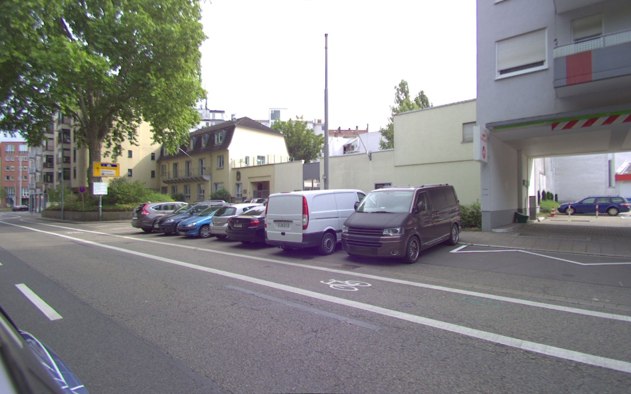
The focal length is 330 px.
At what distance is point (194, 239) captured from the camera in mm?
14098

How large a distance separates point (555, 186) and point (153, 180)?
187 ft

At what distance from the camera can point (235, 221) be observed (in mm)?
11159

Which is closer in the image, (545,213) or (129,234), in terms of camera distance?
(129,234)

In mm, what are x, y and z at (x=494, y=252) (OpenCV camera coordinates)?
(4924, 1484, 8786)

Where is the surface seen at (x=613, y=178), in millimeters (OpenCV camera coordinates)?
(37436, -2115, 40541)

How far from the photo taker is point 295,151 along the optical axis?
5476 cm

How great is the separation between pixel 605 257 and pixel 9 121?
50.9m

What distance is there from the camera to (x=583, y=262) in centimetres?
729

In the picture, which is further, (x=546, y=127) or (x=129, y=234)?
(x=129, y=234)

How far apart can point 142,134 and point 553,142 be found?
50123 mm

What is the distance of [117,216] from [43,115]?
16.4 meters

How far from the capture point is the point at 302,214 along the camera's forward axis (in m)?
8.97

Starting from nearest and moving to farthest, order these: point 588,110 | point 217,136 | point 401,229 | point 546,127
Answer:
point 401,229 < point 588,110 < point 546,127 < point 217,136

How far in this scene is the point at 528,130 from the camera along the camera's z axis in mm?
12238

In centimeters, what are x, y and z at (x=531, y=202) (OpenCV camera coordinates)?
(1244, 35, 1843)

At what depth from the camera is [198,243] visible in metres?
12.9

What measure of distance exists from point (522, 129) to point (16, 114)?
47.1 metres

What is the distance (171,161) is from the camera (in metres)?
48.1

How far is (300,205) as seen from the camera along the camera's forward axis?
29.6 ft

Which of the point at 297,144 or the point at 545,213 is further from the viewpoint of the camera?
the point at 297,144

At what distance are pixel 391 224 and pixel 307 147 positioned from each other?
43606 mm

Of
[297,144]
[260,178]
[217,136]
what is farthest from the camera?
[297,144]
